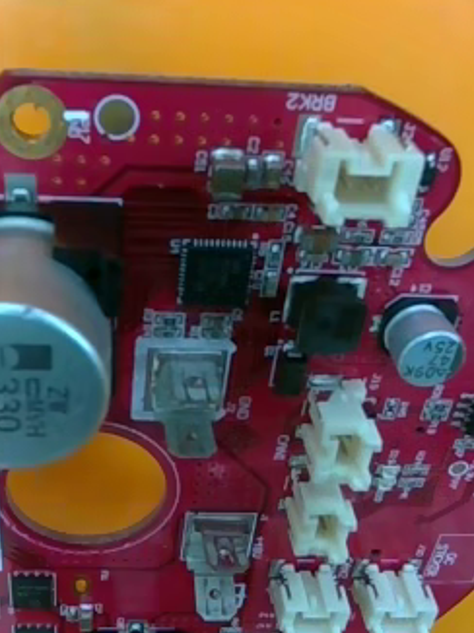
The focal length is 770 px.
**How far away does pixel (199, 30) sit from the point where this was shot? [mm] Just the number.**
109

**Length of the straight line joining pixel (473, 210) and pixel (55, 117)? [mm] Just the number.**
70

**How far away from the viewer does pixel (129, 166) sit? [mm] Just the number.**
97

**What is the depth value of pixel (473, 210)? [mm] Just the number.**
129

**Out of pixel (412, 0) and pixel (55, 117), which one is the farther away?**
pixel (412, 0)

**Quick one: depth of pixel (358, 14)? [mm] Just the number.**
115

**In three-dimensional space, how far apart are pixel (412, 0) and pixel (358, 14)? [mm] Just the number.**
8

